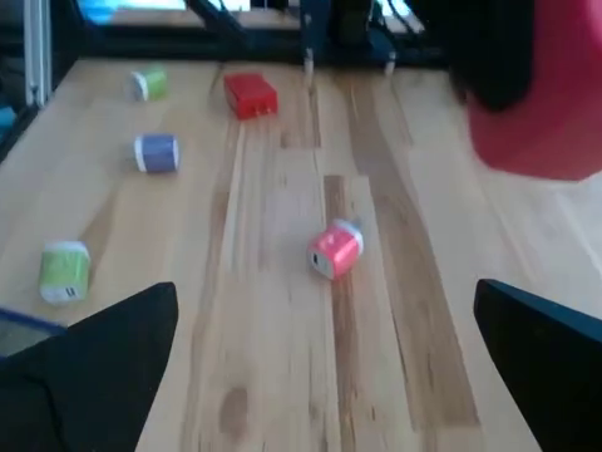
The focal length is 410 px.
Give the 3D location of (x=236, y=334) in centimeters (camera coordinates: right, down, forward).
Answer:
(-4.5, 7.6, 28.6)

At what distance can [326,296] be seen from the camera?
310 millimetres

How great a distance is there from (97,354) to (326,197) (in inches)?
12.61

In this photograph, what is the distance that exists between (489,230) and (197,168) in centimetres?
27.8

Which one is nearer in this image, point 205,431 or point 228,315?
point 205,431

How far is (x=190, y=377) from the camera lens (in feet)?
0.868

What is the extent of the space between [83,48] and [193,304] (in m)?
0.420

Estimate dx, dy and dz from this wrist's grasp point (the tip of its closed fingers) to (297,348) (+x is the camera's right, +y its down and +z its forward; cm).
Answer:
(-1.2, 6.6, 17.2)

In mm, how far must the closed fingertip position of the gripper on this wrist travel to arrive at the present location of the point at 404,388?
189

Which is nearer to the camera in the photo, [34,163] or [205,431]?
[205,431]

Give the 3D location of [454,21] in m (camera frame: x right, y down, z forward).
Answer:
(0.034, -0.045, 0.090)

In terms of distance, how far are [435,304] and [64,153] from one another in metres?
0.379

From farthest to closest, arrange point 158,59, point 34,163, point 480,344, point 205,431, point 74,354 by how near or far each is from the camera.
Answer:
point 158,59, point 34,163, point 480,344, point 205,431, point 74,354

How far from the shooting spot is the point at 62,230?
34.2 centimetres

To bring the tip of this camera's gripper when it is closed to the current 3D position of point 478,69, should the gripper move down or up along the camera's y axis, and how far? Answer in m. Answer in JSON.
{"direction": "up", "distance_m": 0.052}

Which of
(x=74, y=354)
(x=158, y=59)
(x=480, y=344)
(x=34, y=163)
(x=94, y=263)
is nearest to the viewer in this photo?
(x=74, y=354)

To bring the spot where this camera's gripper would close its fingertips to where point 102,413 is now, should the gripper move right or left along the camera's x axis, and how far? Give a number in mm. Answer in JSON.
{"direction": "left", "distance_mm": 45}

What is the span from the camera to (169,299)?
0.101m

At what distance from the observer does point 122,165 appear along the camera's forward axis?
0.400 meters

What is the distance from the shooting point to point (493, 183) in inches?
15.86

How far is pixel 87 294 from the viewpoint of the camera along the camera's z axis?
0.991 ft

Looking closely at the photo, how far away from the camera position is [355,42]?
1.755 feet

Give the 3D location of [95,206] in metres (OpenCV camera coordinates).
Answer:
(-0.183, -0.017, 0.361)

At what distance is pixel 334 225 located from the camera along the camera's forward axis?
32.0 cm

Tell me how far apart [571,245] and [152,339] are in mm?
375

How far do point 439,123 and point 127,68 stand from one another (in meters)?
0.397
